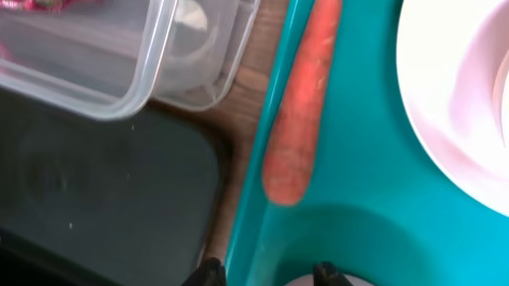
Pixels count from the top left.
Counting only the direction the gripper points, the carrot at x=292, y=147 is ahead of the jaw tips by 4.1 inches.
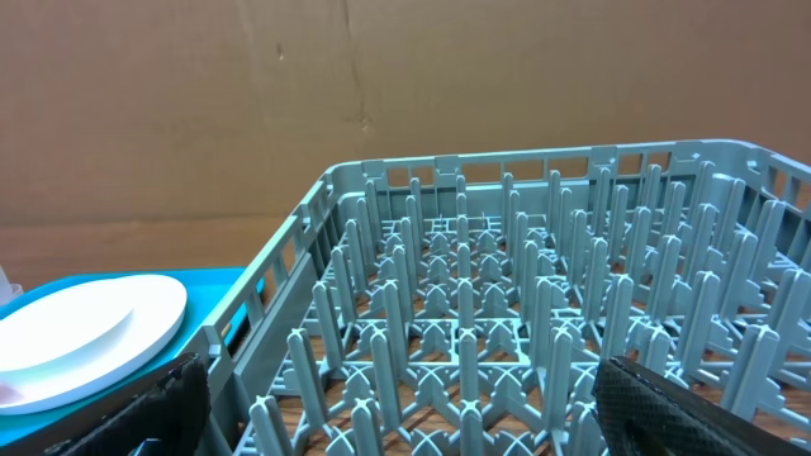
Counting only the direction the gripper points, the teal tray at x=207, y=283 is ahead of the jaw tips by 13.1 inches.
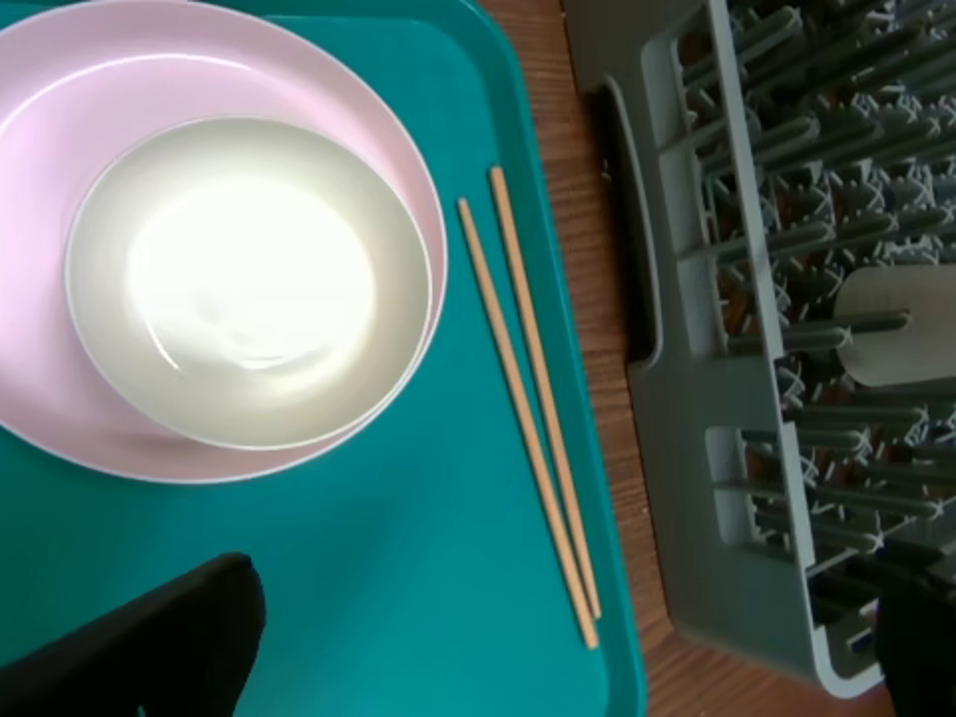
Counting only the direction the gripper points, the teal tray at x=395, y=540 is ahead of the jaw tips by 6.2 inches.
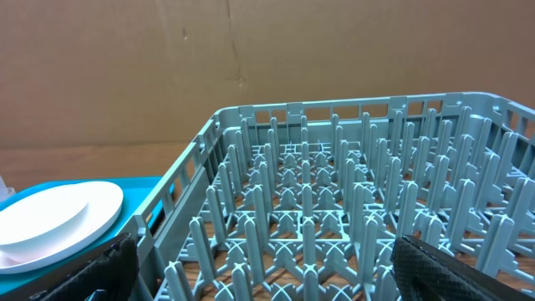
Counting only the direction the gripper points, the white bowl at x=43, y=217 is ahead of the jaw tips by 8.1 inches.
